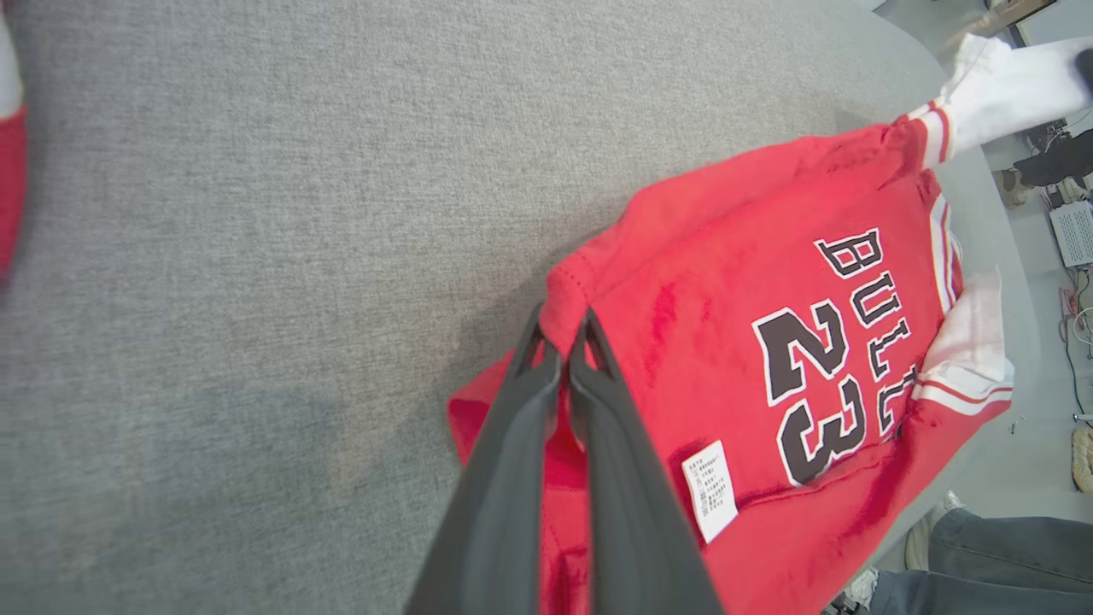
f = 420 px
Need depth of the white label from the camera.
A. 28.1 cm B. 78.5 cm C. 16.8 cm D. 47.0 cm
C.
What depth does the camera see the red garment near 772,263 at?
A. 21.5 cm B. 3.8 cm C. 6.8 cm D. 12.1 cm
A.
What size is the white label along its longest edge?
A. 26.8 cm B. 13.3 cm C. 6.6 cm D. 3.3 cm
D.
